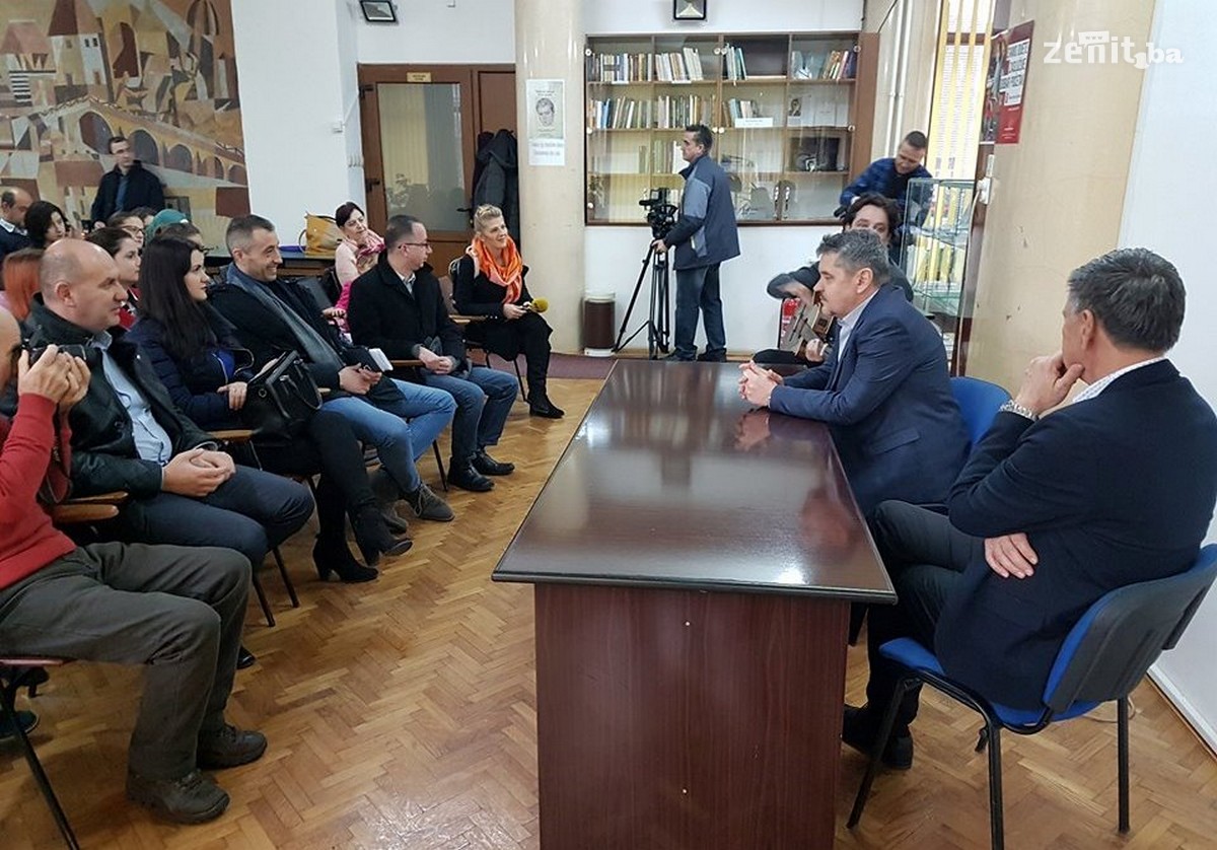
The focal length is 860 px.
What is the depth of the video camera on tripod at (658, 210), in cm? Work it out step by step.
Edges: (650, 190), (670, 231)
Physical size ≈ 34.2 cm
Apparent size = √((670 - 650)² + (231 - 190)²) = 46 px
Distance = focal length × physical size / apparent size = 860 × 34.2 / 46 = 639.4 cm
